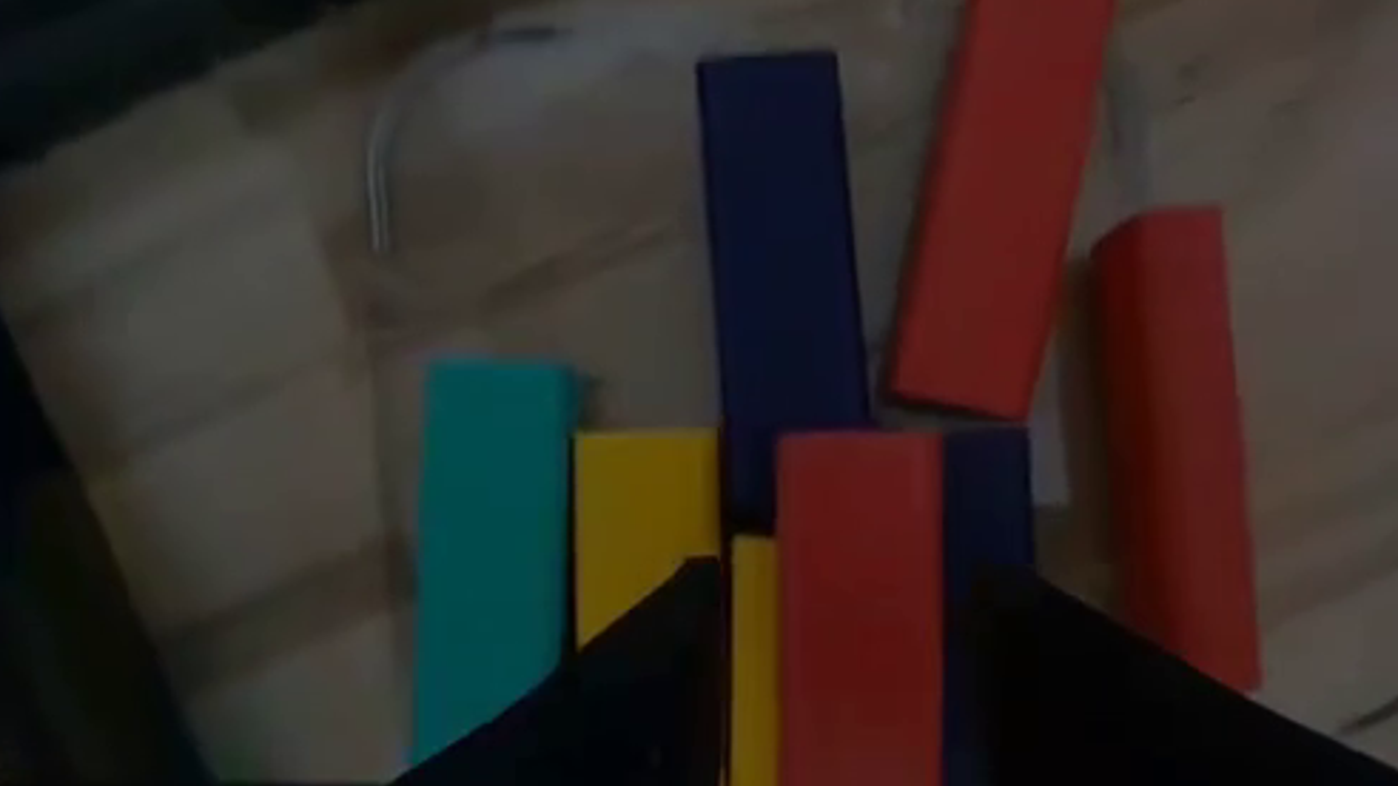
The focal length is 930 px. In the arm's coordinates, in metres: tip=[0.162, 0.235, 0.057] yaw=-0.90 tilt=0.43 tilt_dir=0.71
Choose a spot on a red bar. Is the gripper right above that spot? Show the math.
Red bar: at (858, 682)
Spot straight below the gripper: (844, 590)
Gap right in the image ≈ 0.002 m
Gap up in the image ≈ -0.014 m
Image right, in the arm's axes = (cos(yaw), sin(yaw)) = (cos(-0.90), sin(-0.90)) = (0.622, -0.783)
Image up, in the arm's axes = (-sin(yaw), cos(yaw)) = (0.783, 0.622)
Move = gap right × image right + gap up × image up = 0.002 × (0.622, -0.783) + (-0.014) × (0.783, 0.622) = (-0.010, -0.010) m
New position = tip + move = (0.162, 0.235) + (-0.010, -0.010) = (0.152, 0.225) m
Distance to move = √((-0.010)² + (-0.010)²) = 0.014 m
Lined up (within 0.02 m)? 0.014 < 0.02, so yes
